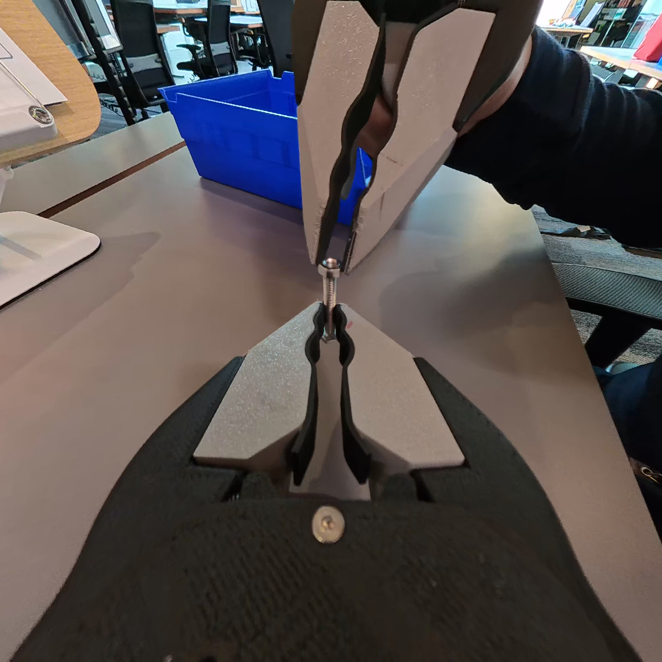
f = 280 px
Depth estimate for the spot at (462,38), please. Measure in mm.
=> 99 mm
what depth is the spot at (442,281) at
Measure in mm.
=> 278 mm
Camera distance of the spot at (381,94) (mm)?
=> 146 mm
What's the distance to the spot at (207,324) from the camera position (mm)?
=> 234 mm
how far is it the spot at (442,281) to the spot at (580,306)
Measure in mm.
=> 236 mm
Can you see whether the spot at (580,306) or the spot at (88,598) is farther from the camera?
=> the spot at (580,306)
Distance of the spot at (239,21) from the lens (mm)?
=> 3336 mm
